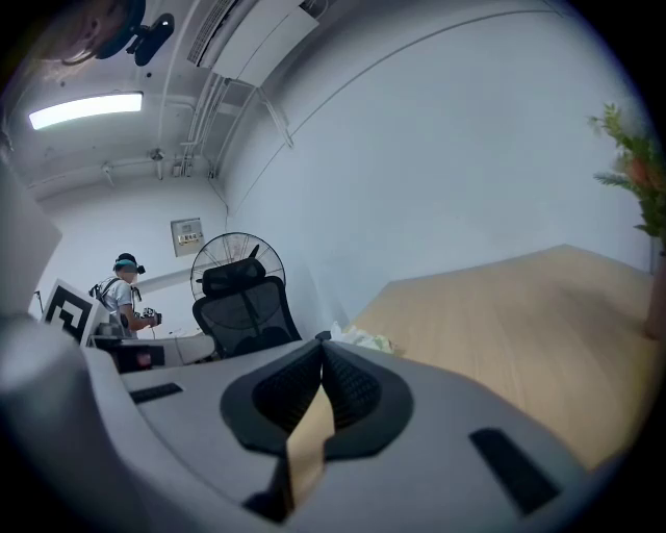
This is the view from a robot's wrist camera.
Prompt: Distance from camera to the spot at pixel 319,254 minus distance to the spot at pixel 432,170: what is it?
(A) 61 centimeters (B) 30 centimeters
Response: A

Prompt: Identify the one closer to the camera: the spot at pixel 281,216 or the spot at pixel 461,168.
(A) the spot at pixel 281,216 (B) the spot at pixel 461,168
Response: B

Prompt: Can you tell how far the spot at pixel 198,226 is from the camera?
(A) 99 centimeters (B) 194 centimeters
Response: B

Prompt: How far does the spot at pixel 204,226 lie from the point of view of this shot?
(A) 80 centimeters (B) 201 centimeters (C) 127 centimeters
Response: B

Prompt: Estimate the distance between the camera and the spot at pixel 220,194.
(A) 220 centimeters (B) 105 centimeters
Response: A

